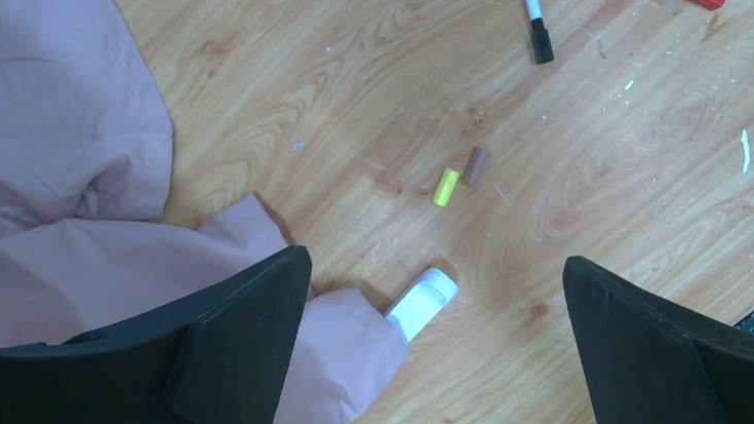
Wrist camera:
(1) my fingertips and the cloth near 90,264: how far apart? I need it in mm. A rough figure will do.
Solution: I estimate 342 millimeters.
